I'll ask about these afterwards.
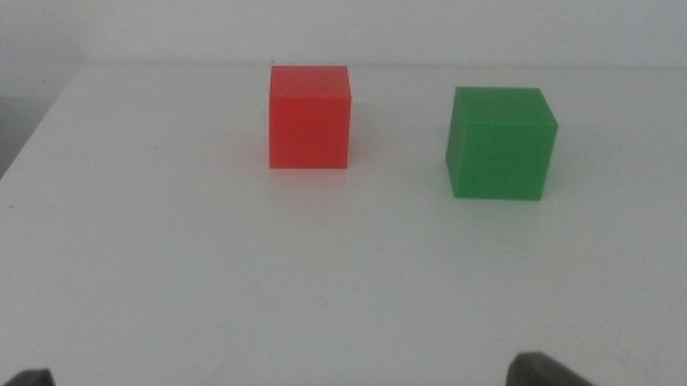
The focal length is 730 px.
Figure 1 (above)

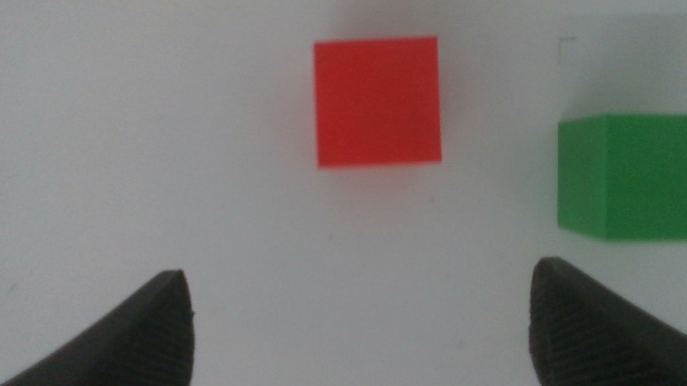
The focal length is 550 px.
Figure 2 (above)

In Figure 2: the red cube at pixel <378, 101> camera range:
21.9 centimeters.
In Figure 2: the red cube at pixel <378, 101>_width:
4.9 centimeters.
